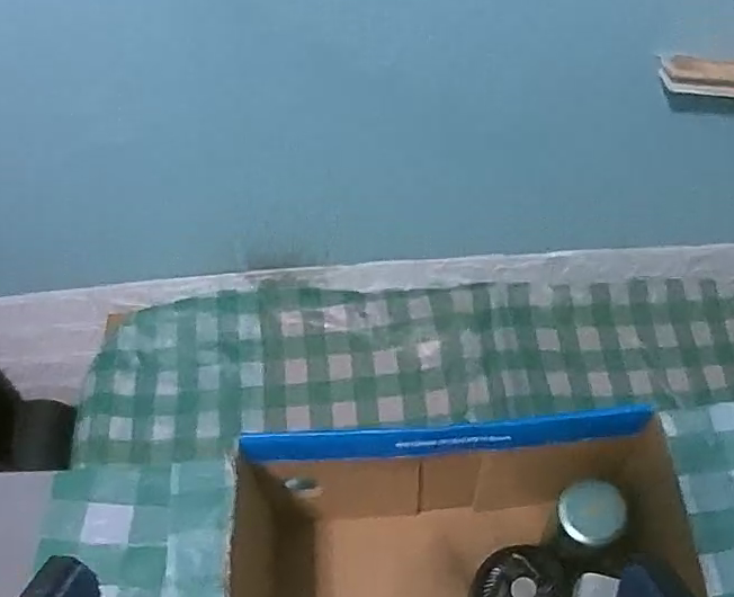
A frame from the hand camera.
<question>Say the depth of the surface at 274,318. Answer in millimeters.</question>
<answer>The surface at 274,318 appears at a camera distance of 924 millimetres.</answer>
<question>Say the depth of the surface at 592,39. Answer in millimeters.</question>
<answer>The surface at 592,39 appears at a camera distance of 666 millimetres.</answer>
<question>Say the depth of the surface at 466,52. Answer in millimeters.</question>
<answer>The surface at 466,52 appears at a camera distance of 680 millimetres.</answer>
<question>Say the depth of the surface at 15,58. Answer in millimeters.</question>
<answer>The surface at 15,58 appears at a camera distance of 636 millimetres.</answer>
<question>Say the depth of the surface at 19,501. Answer in millimeters.</question>
<answer>The surface at 19,501 appears at a camera distance of 428 millimetres.</answer>
<question>Say the depth of the surface at 213,504. Answer in millimeters.</question>
<answer>The surface at 213,504 appears at a camera distance of 425 millimetres.</answer>
<question>Find the distance between the surface at 109,544 and the camera. Answer in millimeters.</question>
<answer>From where the picture was taken, the surface at 109,544 is about 408 millimetres away.</answer>
<question>What's the distance between the surface at 274,318 and the surface at 466,52? Answer in millimeters.</question>
<answer>The surface at 466,52 lies at a distance from the surface at 274,318 of about 437 millimetres.</answer>
